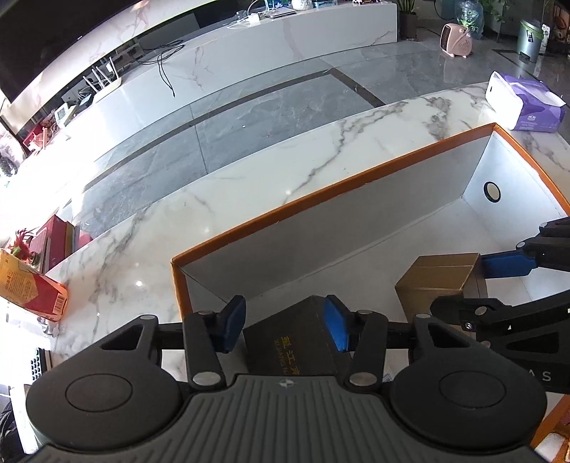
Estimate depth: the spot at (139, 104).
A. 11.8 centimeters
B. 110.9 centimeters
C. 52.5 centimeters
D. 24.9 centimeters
B
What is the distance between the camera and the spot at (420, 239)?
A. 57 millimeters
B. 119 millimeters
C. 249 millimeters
C
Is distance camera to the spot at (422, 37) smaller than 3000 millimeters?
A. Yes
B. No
A
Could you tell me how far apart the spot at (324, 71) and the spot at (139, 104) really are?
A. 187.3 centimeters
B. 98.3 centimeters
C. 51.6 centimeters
B
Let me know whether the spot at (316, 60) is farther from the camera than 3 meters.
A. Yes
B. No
B
